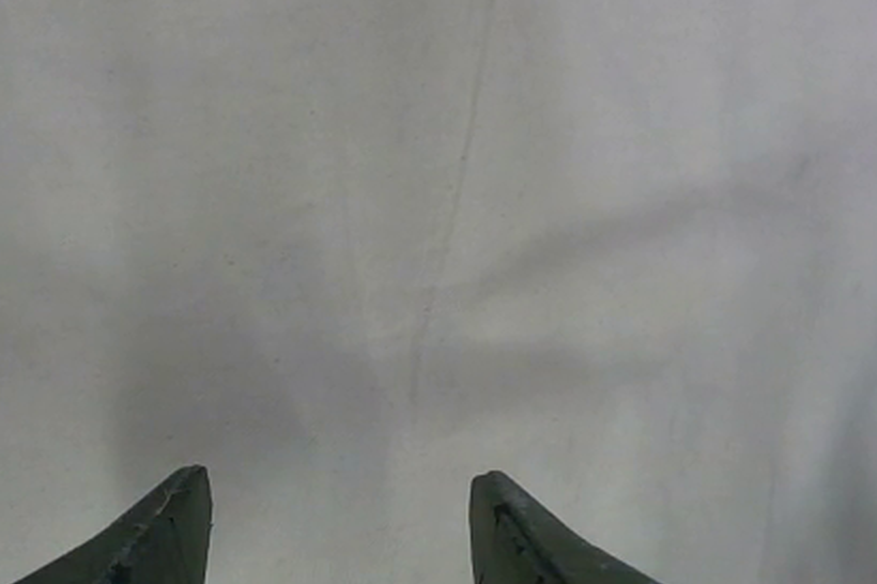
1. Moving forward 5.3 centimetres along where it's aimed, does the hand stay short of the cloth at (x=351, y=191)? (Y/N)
Y.
